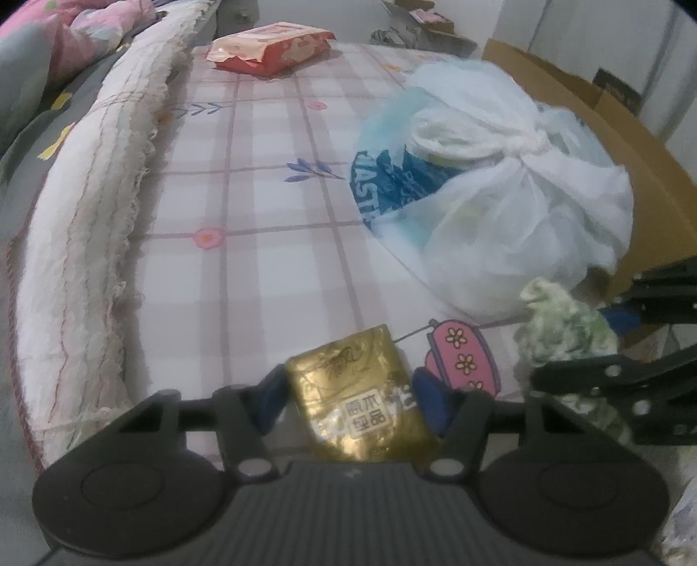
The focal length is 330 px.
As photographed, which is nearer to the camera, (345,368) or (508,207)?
(345,368)

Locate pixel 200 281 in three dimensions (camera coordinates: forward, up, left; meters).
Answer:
(0.184, 0.011, 0.096)

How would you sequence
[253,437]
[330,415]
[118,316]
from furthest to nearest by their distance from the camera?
[118,316] → [330,415] → [253,437]

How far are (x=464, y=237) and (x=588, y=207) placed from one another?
0.09 m

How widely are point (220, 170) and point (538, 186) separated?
24.1 centimetres

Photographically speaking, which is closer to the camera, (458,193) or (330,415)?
(330,415)

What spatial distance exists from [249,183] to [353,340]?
16.5 cm

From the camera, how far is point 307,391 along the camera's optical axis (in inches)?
5.43

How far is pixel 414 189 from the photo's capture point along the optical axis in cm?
21.9

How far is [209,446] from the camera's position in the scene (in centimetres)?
14.1

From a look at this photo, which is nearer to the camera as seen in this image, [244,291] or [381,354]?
[381,354]

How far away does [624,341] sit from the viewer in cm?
21.5

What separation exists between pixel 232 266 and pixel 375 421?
130 mm

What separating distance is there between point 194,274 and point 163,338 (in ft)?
0.15

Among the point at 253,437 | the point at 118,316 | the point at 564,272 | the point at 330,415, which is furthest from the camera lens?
the point at 564,272

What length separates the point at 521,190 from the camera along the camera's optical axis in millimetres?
171

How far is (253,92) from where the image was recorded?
328 mm

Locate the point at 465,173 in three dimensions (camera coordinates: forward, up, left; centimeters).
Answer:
(19.3, 8.2, -7.1)

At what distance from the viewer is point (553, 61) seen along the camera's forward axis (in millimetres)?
1116

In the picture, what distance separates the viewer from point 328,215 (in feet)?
0.77

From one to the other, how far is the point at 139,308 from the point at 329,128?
0.815ft

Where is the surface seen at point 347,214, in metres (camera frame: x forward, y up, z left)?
(0.237, 0.063, 0.006)

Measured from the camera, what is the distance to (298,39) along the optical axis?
0.36 m
